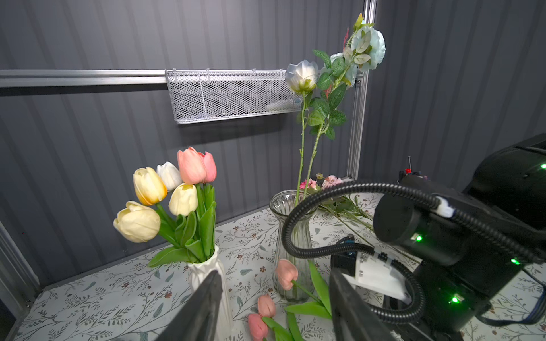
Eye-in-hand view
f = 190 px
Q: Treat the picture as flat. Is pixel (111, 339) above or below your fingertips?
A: below
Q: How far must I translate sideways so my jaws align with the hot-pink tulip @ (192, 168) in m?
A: 0.104 to the left
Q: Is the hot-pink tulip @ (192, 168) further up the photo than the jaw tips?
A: yes
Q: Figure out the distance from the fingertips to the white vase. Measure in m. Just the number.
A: 0.252
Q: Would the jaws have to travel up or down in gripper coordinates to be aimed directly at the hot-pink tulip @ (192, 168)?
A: down
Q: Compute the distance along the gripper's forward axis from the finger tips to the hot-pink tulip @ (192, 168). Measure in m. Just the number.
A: 0.159
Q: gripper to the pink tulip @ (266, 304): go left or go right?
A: left
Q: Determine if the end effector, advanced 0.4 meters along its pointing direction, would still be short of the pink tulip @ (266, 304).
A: no
